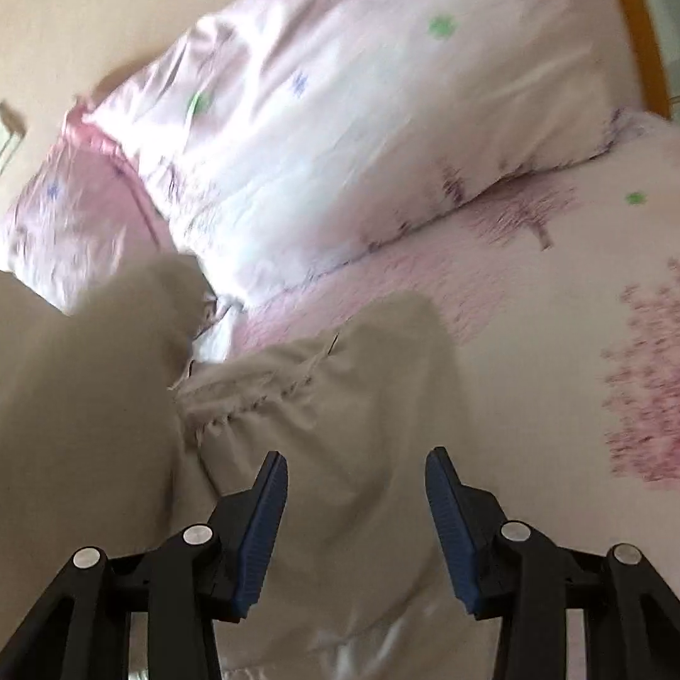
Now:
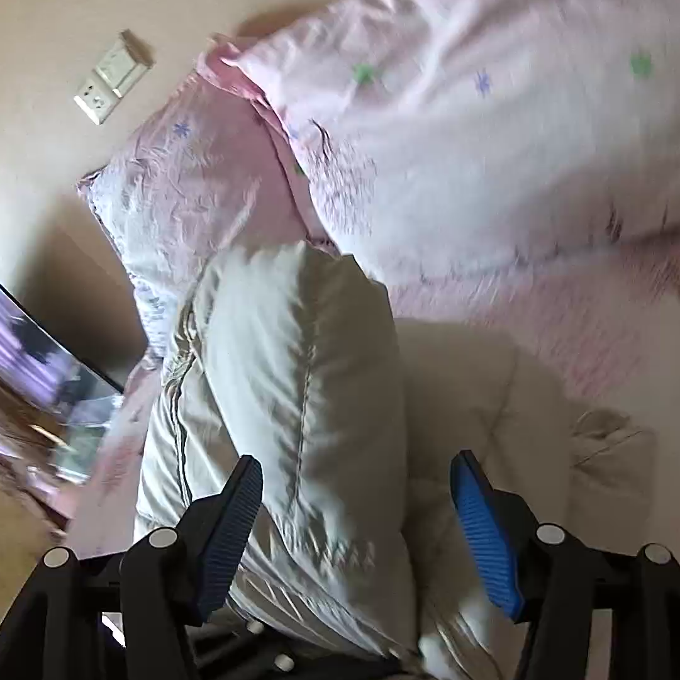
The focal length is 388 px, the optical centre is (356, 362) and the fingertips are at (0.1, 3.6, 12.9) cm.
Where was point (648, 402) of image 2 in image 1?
[521, 329]
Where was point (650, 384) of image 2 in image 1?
[520, 313]
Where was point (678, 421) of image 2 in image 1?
[556, 336]
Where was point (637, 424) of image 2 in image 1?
[513, 351]
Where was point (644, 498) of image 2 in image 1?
[540, 417]
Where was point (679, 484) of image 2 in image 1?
[579, 394]
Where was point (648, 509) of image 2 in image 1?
[548, 426]
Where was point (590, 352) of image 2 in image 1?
[453, 303]
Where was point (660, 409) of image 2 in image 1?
[535, 331]
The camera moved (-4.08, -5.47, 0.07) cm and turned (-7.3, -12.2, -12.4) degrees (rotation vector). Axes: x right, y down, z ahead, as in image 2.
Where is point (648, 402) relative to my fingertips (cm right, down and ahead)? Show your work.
In image 1: (521, 329)
Lens distortion: too large to triangulate
Depth ≈ 23.5 cm
Right of the camera ≈ 22.5 cm
Down from the camera ≈ 3.1 cm
From the fingertips = (right, down, depth) - fingertips = (22.5, 3.1, 23.5) - (0.1, 3.6, 12.9) = (22.4, -0.5, 10.6) cm
Is that point where the fingertips would close? no
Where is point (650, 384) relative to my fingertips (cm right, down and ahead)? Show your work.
In image 1: (520, 313)
Lens distortion: too large to triangulate
Depth ≈ 24.1 cm
Right of the camera ≈ 23.3 cm
Down from the camera ≈ 1.8 cm
From the fingertips = (right, down, depth) - fingertips = (23.3, 1.8, 24.1) - (0.1, 3.6, 12.9) = (23.2, -1.8, 11.2) cm
Is that point where the fingertips would close? no
